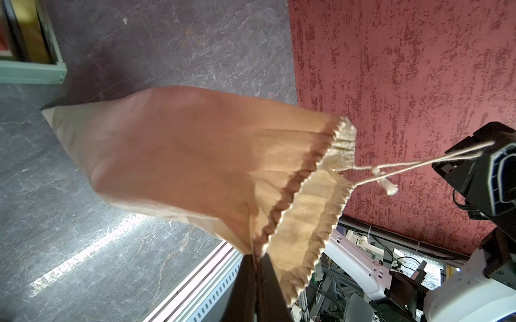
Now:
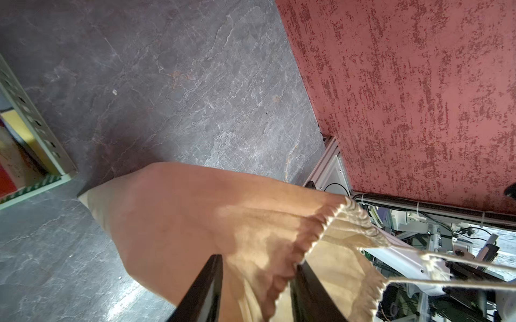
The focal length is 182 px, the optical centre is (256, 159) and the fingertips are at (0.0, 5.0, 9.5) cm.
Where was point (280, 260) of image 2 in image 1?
[301, 162]
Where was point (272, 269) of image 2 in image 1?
[292, 169]
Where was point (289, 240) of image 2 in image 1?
[304, 150]
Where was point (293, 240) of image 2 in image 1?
[307, 149]
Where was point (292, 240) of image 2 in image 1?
[307, 150]
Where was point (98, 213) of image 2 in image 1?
[66, 132]
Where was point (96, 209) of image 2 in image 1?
[63, 127]
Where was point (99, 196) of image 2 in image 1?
[72, 114]
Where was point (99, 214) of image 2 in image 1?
[66, 133]
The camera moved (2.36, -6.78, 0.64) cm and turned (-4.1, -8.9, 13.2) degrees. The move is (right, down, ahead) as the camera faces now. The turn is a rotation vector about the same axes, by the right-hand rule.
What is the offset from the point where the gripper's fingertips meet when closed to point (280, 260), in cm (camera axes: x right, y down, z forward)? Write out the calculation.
In image 1: (301, 162)
Lens distortion: small
Without the rotation = (301, 162) rotated by (4.1, 8.9, -13.2) degrees = (330, 135)
Shift in y = 135 − 260 = -125 px
Pixels from centre = 135 − 159 = -24 px
Depth = (focal length × move down − pixels from centre × move ahead) / shift = (182 × (-6.78) − (-24) × 0.64) / (-125) = (-1233.96 − (-15.36)) / (-125) = -1218.6 / (-125) = 9.7 cm
Right of the camera ≈ 1.3 cm
Down from the camera ≈ 5.0 cm
From the fingertips = (right, down, depth) − fingertips = (1.3, 5.0, 9.7) − (0.0, 5.0, 9.5) = (1.3, 0.0, 0.2) cm
Between the fingers? yes
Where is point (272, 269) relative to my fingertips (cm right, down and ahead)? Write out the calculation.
In image 1: (292, 169)
Lens distortion: small
Without the rotation = (292, 169) rotated by (4.1, 8.9, -13.2) degrees = (322, 144)
Shift in y = 144 − 269 = -125 px
Pixels from centre = 144 − 159 = -15 px
Depth = (focal length × move down − pixels from centre × move ahead) / shift = (182 × (-6.78) − (-15) × 0.64) / (-125) = (-1233.96 − (-9.6)) / (-125) = -1224.36 / (-125) = 9.8 cm
Right of the camera ≈ 0.9 cm
Down from the camera ≈ 5.5 cm
From the fingertips = (right, down, depth) − fingertips = (0.9, 5.5, 9.8) − (0.0, 5.0, 9.5) = (0.9, 0.5, 0.3) cm
Between the fingers? yes
